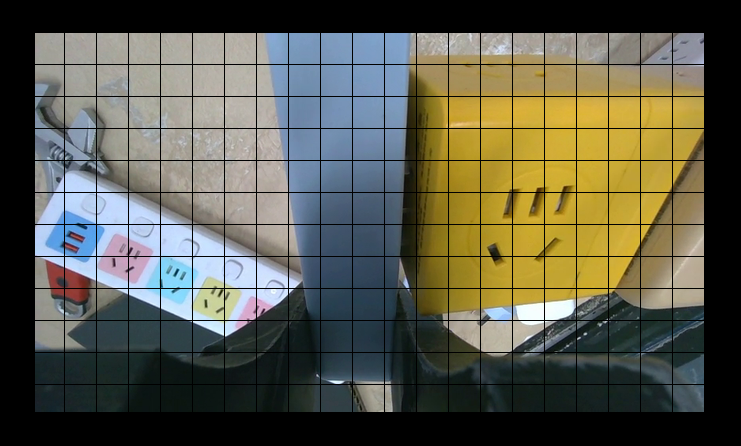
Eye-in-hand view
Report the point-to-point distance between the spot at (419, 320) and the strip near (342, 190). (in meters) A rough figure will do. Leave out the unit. 0.04
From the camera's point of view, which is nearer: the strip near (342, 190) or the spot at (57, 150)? strip near (342, 190)
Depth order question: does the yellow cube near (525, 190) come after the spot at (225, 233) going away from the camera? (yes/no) No.
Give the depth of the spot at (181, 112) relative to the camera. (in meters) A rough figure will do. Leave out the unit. 0.28
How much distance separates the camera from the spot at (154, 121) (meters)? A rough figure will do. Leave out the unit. 0.28
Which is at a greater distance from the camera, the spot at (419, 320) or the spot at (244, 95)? spot at (244, 95)
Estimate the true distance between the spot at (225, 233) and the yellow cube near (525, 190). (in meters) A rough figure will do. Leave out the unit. 0.31
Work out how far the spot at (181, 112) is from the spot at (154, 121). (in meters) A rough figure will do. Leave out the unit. 0.03
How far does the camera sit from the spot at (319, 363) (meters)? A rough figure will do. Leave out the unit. 0.11
